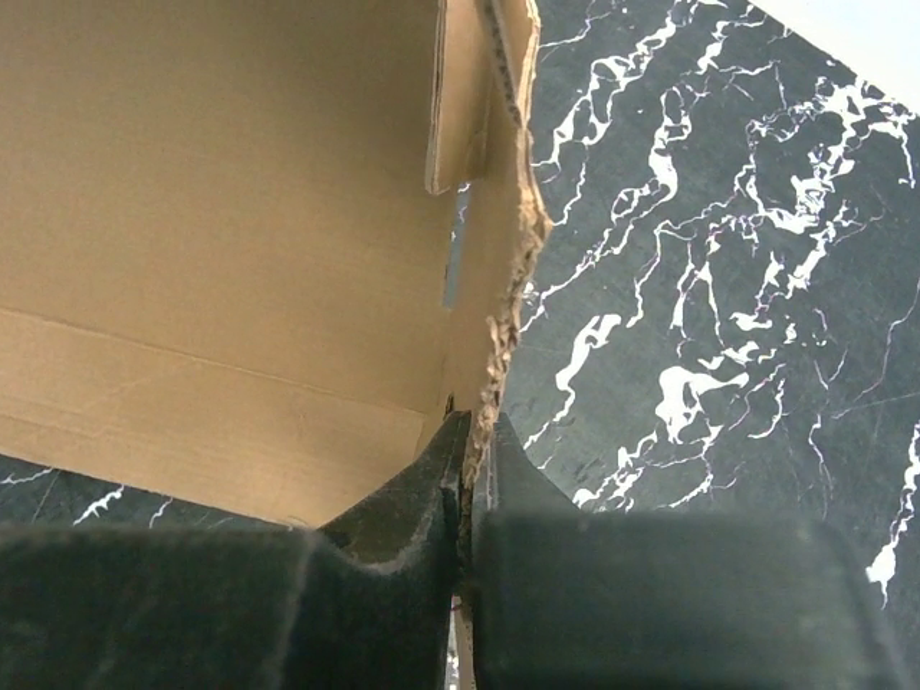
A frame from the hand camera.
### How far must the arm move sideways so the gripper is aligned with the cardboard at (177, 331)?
Roughly 0.133 m to the left for the cardboard at (177, 331).

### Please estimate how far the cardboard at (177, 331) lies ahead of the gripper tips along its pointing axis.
0.098 m more.

